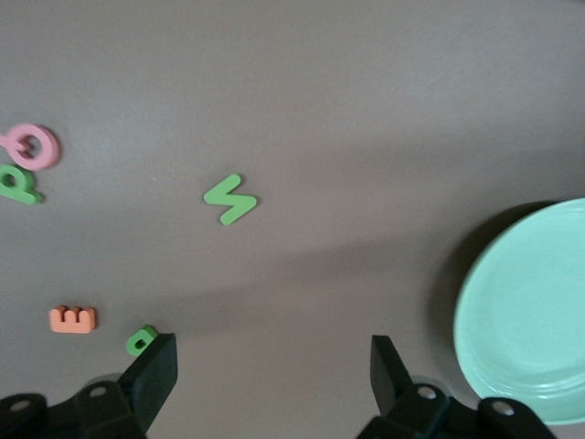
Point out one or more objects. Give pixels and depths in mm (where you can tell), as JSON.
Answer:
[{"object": "green plate", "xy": [530, 310], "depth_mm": 307}, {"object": "small green letter", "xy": [140, 340]}]

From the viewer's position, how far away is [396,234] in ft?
0.955

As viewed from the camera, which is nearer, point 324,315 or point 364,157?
point 364,157

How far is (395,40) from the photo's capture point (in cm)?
25.9

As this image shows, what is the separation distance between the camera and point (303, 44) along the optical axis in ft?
0.843

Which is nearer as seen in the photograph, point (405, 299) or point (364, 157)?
point (364, 157)

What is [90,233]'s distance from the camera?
27.9cm

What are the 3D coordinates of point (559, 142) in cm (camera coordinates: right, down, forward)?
(21.2, -6.5, 28.1)

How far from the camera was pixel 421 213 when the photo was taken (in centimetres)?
28.8

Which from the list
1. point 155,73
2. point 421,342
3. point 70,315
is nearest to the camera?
point 155,73

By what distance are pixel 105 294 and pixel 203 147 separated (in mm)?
146

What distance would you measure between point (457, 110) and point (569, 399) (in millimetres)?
276

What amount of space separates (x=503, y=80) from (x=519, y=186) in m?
0.084

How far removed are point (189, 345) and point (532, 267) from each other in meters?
0.300

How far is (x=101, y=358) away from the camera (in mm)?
302

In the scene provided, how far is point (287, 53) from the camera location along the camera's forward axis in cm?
25.8

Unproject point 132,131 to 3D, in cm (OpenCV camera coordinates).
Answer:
(-12.2, -6.9, 26.4)

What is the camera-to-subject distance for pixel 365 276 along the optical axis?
298 millimetres
